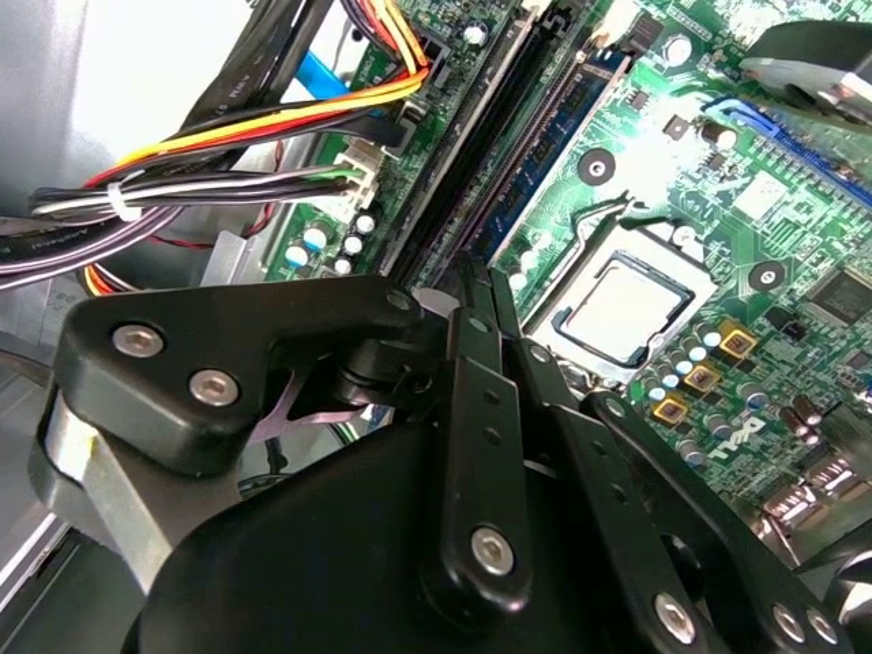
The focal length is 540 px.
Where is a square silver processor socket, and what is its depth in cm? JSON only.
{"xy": [631, 292], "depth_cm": 19.1}
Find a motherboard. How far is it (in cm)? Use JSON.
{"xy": [673, 218], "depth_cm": 18.1}
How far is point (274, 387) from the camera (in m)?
0.099
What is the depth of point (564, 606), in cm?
7.1
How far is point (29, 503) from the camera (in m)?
0.175
